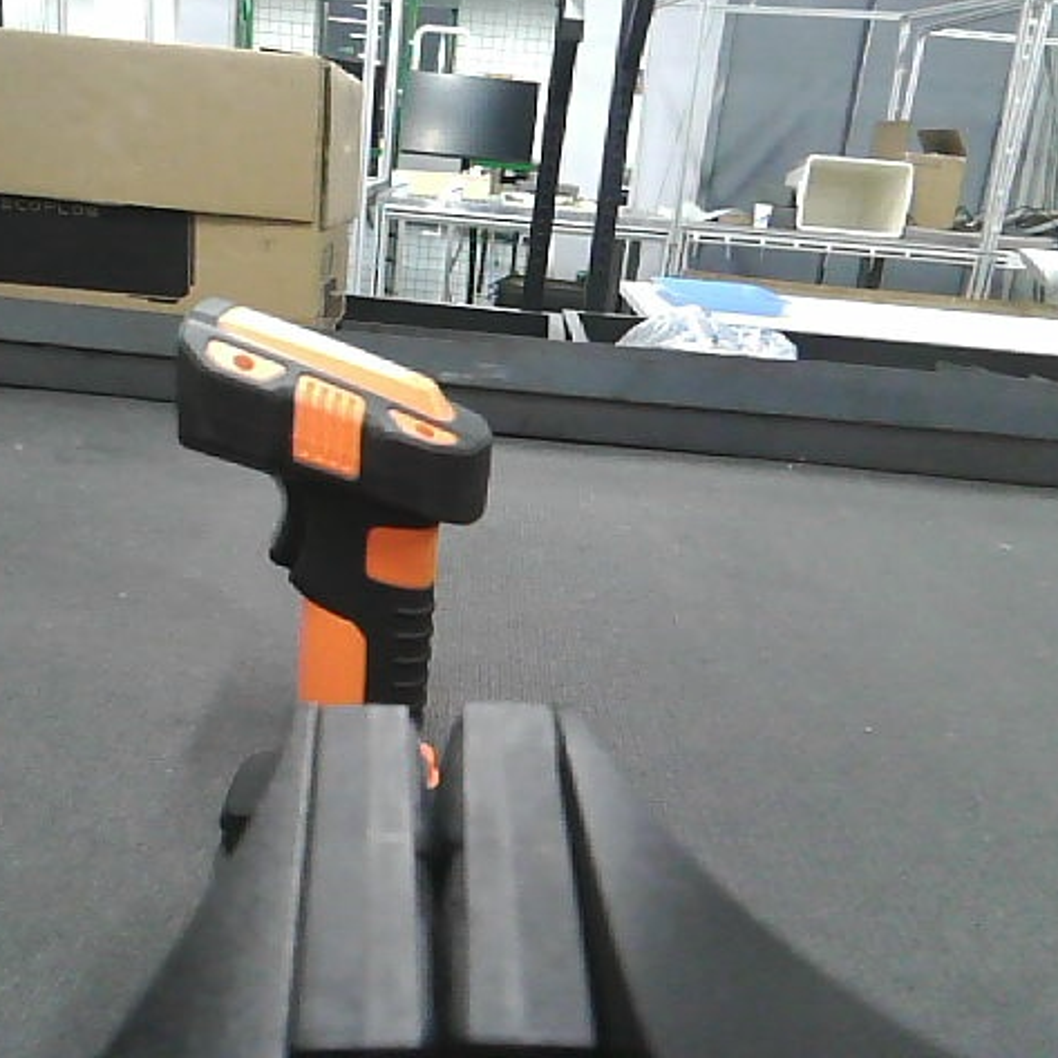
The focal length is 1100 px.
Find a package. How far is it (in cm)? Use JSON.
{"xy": [133, 175], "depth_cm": 92.7}
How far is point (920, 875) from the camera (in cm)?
39.9
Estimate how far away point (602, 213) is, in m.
1.860
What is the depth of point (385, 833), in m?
0.092
